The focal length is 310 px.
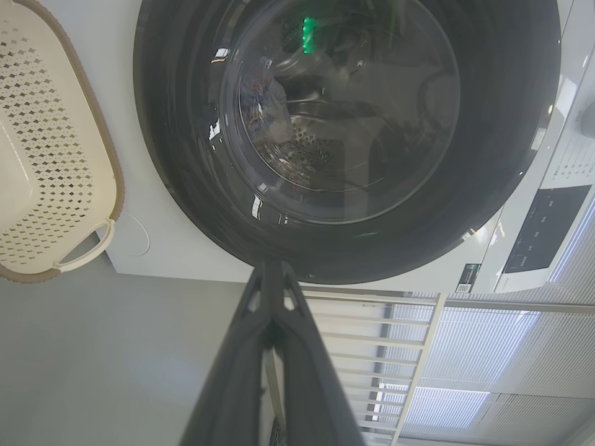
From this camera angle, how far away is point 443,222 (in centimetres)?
40.0

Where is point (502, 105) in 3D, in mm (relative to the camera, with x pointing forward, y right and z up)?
(324, 218, 125)

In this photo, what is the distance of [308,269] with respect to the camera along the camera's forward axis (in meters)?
0.456

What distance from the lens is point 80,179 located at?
0.437 metres

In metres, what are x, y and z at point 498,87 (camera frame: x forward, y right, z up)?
(0.318, 0.210, 0.142)

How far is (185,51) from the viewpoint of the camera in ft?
1.069

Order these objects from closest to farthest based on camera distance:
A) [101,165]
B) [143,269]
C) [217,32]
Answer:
[217,32], [101,165], [143,269]

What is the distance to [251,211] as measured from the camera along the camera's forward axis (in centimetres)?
43.6

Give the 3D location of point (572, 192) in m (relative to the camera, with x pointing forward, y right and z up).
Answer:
(0.390, 0.350, 0.039)

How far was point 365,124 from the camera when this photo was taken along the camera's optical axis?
0.411 m

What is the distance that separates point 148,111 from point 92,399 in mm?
556

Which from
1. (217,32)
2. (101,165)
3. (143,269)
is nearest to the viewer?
(217,32)

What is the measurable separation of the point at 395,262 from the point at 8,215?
0.555 meters

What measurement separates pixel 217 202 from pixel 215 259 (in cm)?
15.4

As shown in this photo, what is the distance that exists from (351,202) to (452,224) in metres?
0.136

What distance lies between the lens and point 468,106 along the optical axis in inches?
13.92

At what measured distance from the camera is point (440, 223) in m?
0.402

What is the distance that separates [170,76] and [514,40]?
35.9 centimetres

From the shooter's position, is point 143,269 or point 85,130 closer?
point 85,130

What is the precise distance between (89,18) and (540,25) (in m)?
0.484

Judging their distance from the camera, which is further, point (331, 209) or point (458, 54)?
point (331, 209)

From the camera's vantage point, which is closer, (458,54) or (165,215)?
(458,54)

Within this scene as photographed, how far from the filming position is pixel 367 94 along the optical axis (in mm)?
392
